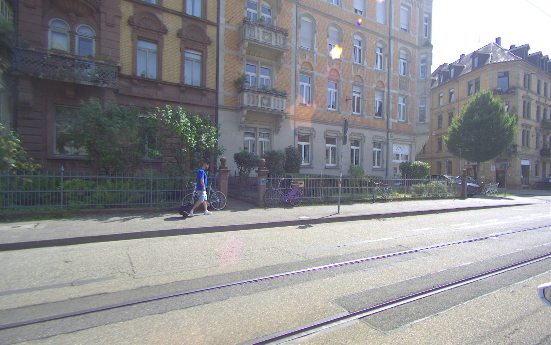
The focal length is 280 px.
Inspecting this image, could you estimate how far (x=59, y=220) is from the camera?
766 cm

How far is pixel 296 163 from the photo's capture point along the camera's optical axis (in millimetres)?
18143

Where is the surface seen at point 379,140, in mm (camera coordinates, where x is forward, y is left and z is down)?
(23973, -8671, -2752)

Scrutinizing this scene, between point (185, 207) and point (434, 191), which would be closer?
point (185, 207)

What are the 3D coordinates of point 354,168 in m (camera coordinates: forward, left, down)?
(14.32, -3.91, -0.31)

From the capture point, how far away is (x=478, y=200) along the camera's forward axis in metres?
16.4

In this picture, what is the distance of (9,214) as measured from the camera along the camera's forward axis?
25.1ft

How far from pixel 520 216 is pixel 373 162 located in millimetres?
13199

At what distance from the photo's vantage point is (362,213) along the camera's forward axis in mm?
10718

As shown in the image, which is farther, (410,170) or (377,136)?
(377,136)

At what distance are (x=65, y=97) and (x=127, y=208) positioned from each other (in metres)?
7.78

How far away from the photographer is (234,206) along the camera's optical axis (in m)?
10.7

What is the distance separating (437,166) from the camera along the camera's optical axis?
46375 mm

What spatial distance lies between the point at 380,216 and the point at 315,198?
9.66 feet

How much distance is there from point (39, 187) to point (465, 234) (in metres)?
12.9

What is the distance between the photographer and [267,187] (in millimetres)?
11601

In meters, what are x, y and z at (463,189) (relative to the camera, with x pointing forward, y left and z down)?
(18.94, -12.45, 0.99)

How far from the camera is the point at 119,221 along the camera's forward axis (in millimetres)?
7861

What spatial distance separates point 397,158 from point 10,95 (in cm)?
2556

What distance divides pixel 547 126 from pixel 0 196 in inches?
2187

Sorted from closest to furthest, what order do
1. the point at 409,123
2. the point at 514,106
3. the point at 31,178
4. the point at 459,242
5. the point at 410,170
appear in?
the point at 459,242 → the point at 31,178 → the point at 410,170 → the point at 409,123 → the point at 514,106

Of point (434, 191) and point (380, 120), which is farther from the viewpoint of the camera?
point (380, 120)

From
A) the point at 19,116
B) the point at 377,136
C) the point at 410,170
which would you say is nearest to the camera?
the point at 19,116
